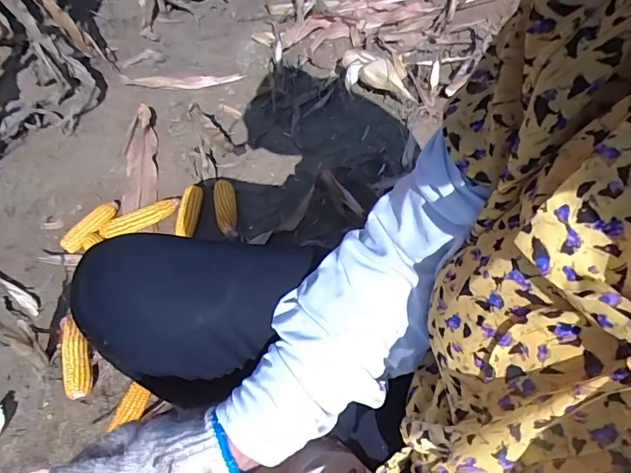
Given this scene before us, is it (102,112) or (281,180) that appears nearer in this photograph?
(281,180)

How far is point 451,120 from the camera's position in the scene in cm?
26.4

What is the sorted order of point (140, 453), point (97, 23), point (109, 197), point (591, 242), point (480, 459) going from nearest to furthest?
point (591, 242) → point (480, 459) → point (140, 453) → point (109, 197) → point (97, 23)

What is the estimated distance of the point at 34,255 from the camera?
0.966 meters

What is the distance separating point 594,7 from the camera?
0.184 m

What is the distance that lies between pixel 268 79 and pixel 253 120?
0.564 ft

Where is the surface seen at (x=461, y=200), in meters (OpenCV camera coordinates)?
(0.091, -0.022, 0.271)

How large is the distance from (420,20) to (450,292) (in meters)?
1.433

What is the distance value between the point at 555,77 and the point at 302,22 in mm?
1436

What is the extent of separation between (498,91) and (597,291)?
4.58 inches

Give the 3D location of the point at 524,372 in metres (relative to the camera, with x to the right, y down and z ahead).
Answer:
(0.106, 0.069, 0.219)

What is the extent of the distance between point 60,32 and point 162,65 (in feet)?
0.913

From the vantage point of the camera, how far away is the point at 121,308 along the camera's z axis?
1.130 feet

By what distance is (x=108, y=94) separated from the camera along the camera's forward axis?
1.254 m

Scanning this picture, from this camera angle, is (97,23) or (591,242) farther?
(97,23)

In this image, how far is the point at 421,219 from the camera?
30.2 centimetres

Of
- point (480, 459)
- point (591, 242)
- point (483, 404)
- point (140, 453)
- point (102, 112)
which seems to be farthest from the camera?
point (102, 112)

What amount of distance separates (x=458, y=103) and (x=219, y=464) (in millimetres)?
295

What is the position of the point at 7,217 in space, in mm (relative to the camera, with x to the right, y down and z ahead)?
(-730, -44, 1023)

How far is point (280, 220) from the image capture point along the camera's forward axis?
0.958 meters

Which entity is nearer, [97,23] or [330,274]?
[330,274]

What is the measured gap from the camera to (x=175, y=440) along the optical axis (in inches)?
12.45

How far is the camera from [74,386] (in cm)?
76.2
